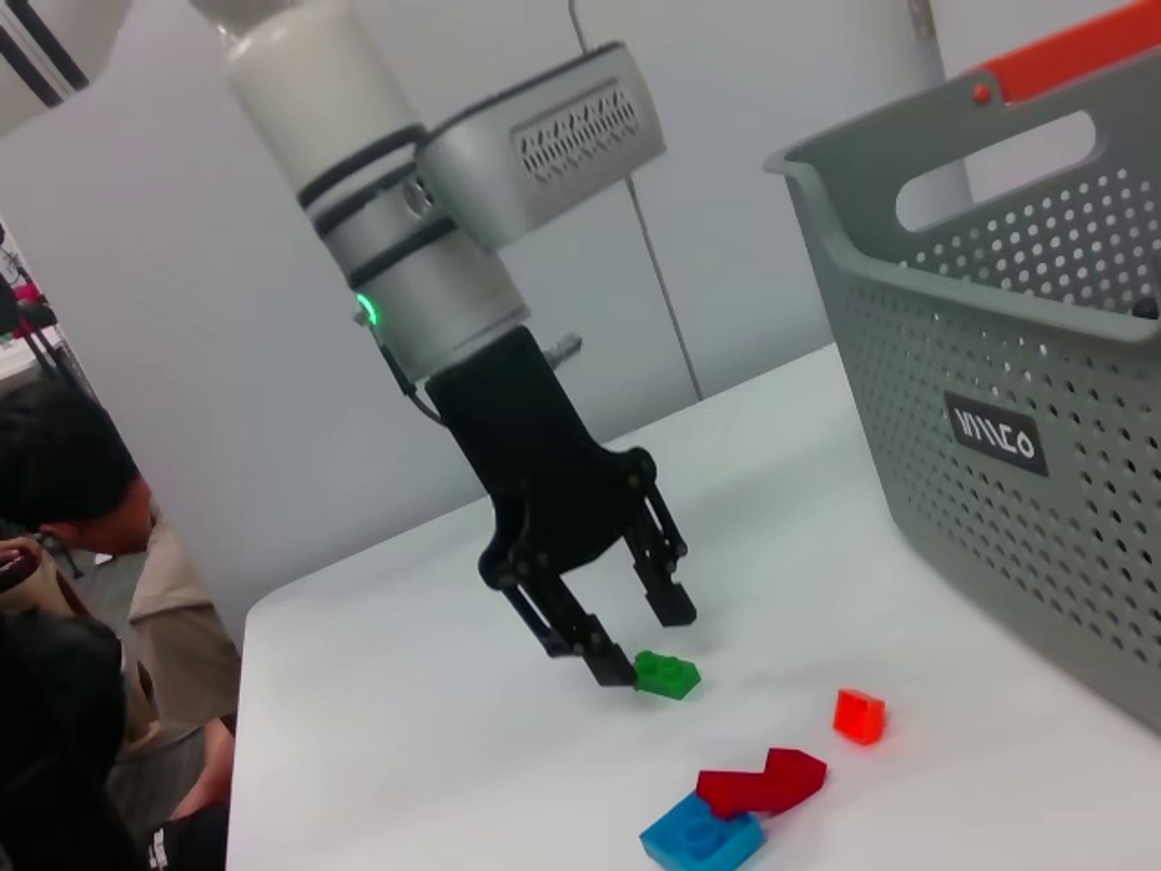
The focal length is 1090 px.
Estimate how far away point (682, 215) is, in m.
0.83
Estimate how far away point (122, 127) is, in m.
0.71
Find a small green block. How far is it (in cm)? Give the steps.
Location: (666, 675)
Endpoints: (635, 668), (698, 684)
Size in pixels = √((698 − 635)² + (684 − 668)²) = 65 px
True size ≈ 3.0 cm
Distance = focal length × true size / size in pixels = 1090 × 3.0 / 65 = 50.3 cm
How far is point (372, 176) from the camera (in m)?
0.41
